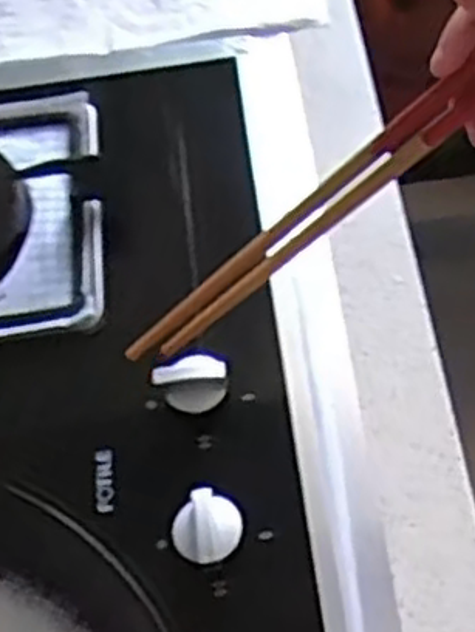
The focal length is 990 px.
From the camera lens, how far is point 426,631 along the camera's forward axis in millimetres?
581

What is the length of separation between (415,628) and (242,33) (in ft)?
1.610

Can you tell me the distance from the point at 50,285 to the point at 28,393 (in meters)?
0.076

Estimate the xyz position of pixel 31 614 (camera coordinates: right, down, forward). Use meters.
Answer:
(-0.096, 0.142, 0.497)

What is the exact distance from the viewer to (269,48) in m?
0.804

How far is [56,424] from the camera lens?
690 millimetres

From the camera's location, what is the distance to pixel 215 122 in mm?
811

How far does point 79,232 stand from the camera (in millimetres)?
732

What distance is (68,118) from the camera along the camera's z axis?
2.550 feet

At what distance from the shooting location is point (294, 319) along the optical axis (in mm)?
694

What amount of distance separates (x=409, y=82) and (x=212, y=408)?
841 millimetres

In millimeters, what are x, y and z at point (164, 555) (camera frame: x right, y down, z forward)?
(-41, 142, 608)

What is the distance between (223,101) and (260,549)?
374 mm

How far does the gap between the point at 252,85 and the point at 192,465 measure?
32.4 cm

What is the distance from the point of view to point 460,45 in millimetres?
341

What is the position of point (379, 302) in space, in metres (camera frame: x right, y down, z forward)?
(0.101, -0.010, 0.691)

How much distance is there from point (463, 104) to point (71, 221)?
17.04 inches

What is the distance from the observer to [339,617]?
591 mm
